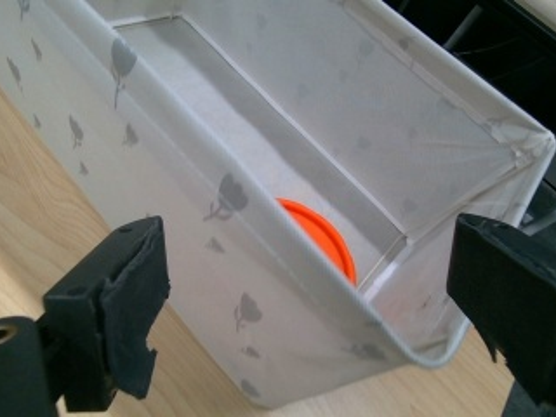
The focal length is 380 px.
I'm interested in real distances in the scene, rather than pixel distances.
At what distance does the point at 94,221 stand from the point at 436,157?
345 millimetres

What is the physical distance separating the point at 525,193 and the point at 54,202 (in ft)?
1.25

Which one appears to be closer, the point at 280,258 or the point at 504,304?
the point at 504,304

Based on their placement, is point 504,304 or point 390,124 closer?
point 504,304

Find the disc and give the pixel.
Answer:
(318, 237)

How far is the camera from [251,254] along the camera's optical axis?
19.2cm

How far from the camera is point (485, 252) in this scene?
0.262ft

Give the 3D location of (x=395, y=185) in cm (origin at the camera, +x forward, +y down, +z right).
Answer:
(44.5, -2.8, 13.8)

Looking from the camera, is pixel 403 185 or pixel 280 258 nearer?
pixel 280 258

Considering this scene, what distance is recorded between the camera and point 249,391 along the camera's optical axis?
29.3cm

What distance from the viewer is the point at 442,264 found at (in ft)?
0.94

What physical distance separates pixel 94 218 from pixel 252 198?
0.23 m

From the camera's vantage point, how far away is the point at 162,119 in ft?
0.64

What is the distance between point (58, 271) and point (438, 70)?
15.07 inches

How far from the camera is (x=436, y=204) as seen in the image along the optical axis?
418 millimetres

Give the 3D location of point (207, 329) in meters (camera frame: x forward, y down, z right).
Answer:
(0.283, 0.091, -0.053)

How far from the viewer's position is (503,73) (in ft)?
5.04

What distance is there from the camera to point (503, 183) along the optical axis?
34.1 cm
